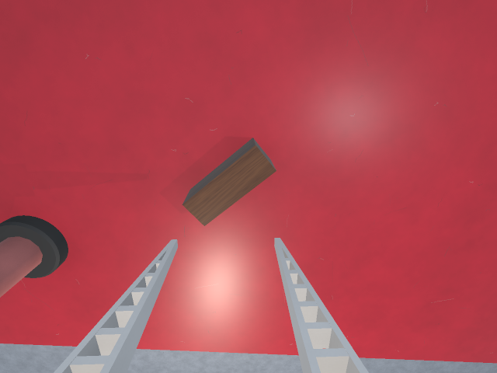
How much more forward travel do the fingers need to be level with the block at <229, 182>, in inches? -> 4.5 in
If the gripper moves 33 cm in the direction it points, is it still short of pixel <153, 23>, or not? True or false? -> False
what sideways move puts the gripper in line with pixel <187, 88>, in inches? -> 1.9 in to the left
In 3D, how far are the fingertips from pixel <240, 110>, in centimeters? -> 17.6 cm
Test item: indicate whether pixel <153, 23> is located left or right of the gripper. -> Left
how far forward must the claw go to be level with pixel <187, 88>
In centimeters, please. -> 15.6 cm
